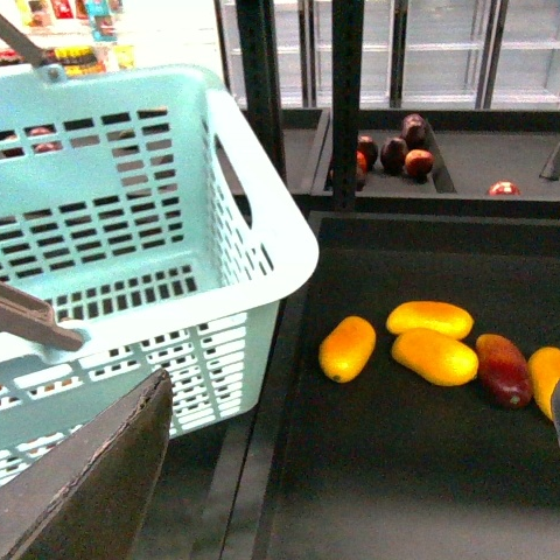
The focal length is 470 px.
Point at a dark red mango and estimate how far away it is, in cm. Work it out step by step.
Pixel: (504, 370)
Opposite edges: (479, 376), (527, 365)
Apparent span = sqrt((527 - 479)^2 + (376 - 365)^2) = 49 px
Physical span ≈ 6.2 cm
Distance from the camera = focal length * physical span / apparent span = 470 * 6.2 / 49 = 59.5 cm
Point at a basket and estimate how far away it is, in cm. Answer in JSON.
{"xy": [126, 233], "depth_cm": 46.1}
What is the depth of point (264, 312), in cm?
27.0
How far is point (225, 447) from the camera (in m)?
0.486
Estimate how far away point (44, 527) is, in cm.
6.1
